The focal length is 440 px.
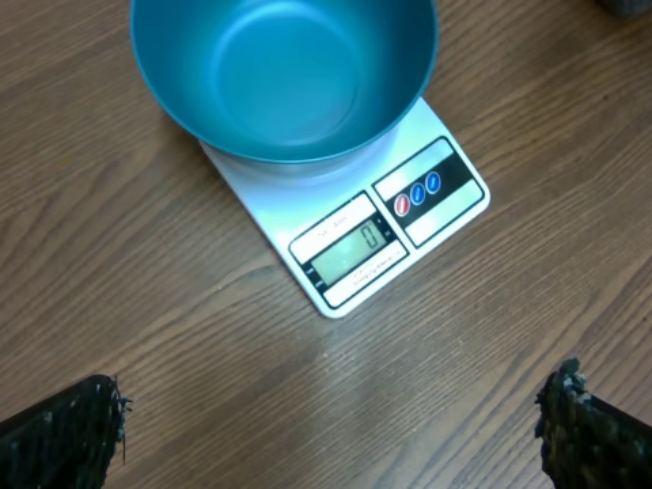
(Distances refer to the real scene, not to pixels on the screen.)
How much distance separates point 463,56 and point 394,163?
0.12 metres

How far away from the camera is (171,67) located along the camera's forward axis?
26.1cm

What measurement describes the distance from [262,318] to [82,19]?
10.66 inches

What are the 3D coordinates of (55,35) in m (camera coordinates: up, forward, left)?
(0.160, 0.340, 0.208)

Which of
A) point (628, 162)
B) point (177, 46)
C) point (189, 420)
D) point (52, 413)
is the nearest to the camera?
point (52, 413)

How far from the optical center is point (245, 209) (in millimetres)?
323

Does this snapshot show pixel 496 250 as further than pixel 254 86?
Yes

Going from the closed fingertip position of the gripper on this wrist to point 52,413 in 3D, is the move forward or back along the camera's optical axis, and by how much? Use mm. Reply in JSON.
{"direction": "back", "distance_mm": 20}

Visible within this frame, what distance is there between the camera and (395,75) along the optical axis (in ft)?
0.93

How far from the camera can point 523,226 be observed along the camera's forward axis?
33.4cm

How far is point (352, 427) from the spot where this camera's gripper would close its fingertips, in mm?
225

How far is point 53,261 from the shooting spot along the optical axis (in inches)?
12.16

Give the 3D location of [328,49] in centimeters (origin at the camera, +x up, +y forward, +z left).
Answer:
(13.5, 30.4, -0.2)

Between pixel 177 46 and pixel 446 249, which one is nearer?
pixel 177 46

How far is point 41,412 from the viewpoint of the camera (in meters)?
0.07

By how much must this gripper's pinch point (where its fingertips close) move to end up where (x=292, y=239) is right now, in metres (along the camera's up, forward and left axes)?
(0.037, 0.204, 0.024)

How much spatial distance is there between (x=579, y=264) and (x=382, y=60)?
21.2 centimetres

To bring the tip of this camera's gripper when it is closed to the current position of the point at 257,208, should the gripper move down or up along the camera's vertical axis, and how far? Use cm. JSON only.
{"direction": "up", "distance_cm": 5.8}

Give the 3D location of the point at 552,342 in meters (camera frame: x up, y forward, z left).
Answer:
(-0.073, 0.319, -0.167)

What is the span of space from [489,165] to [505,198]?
0.096ft

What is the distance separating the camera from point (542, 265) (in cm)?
32.9

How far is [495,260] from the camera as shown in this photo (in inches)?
12.89

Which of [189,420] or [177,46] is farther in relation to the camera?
[189,420]

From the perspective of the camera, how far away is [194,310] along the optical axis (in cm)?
30.8

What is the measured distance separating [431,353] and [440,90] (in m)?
0.20

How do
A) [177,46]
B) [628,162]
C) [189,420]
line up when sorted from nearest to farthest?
[177,46] < [189,420] < [628,162]

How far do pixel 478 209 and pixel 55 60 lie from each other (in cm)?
33.7
